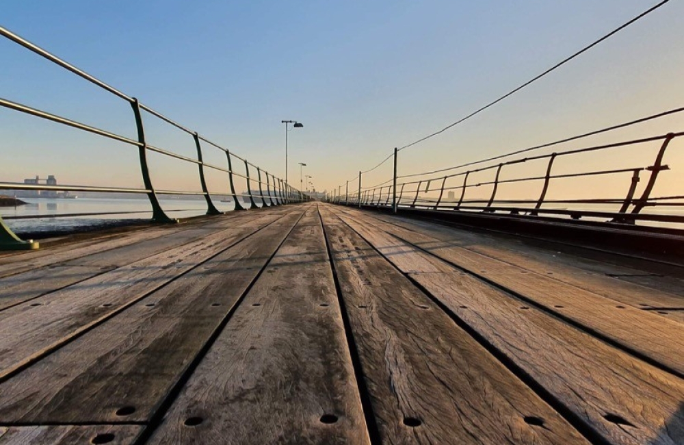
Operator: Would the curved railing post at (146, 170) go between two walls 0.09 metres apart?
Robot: yes
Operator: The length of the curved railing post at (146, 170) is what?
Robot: Approximately 1.19 metres.
